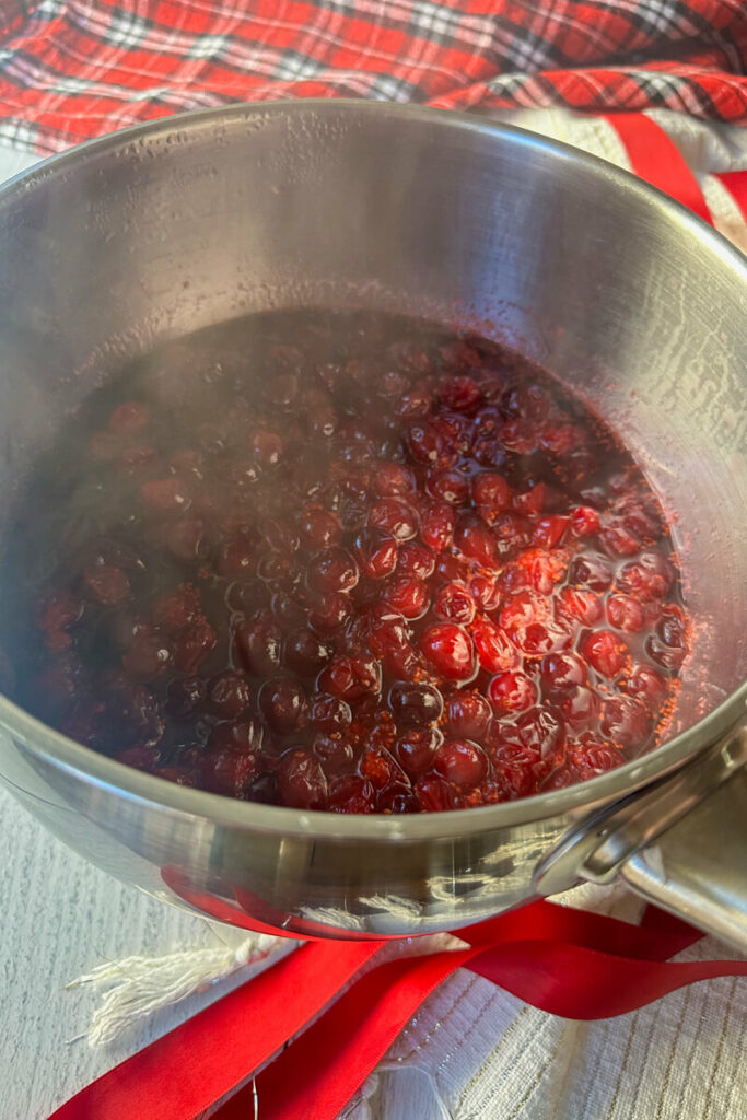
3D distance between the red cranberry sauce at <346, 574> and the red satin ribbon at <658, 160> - 0.203 m.
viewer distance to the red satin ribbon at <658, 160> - 0.477 m.
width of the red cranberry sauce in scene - 0.177 m.
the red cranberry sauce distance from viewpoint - 0.372 m.
